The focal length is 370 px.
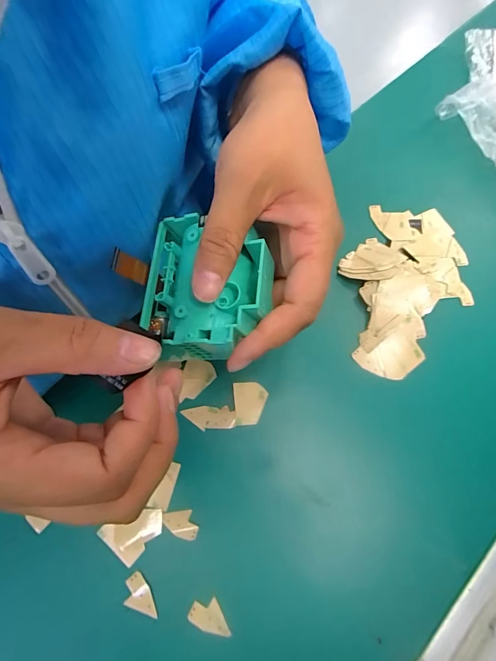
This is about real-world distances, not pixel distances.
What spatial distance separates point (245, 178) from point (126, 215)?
62 millimetres

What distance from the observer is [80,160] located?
164 millimetres

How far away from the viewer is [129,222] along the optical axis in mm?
188

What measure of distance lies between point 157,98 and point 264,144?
5.7 centimetres

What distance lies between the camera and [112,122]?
16.4 cm

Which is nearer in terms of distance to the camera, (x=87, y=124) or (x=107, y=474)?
(x=107, y=474)

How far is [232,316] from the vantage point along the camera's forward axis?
187 millimetres

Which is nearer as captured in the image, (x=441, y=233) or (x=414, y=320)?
(x=414, y=320)

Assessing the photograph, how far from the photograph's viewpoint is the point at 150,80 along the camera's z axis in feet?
0.576

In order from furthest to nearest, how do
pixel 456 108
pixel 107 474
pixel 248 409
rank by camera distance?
pixel 456 108 → pixel 248 409 → pixel 107 474

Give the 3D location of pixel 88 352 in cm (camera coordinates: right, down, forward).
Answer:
(-5.7, 0.8, 13.3)

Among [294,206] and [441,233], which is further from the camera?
[441,233]

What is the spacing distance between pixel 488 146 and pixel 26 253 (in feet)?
1.251

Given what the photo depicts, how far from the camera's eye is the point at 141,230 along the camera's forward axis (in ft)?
0.642

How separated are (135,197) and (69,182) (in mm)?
31

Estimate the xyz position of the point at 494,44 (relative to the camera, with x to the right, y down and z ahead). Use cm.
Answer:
(25.7, -29.8, 38.9)

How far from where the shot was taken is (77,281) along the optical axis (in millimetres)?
187

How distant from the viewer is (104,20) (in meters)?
0.151

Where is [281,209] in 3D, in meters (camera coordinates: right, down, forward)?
(0.017, -0.060, 0.183)

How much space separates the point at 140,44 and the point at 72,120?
0.161 feet

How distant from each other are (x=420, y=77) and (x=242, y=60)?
344 millimetres

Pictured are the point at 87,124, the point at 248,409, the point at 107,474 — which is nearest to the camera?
the point at 107,474

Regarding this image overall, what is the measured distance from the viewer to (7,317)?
0.135 meters
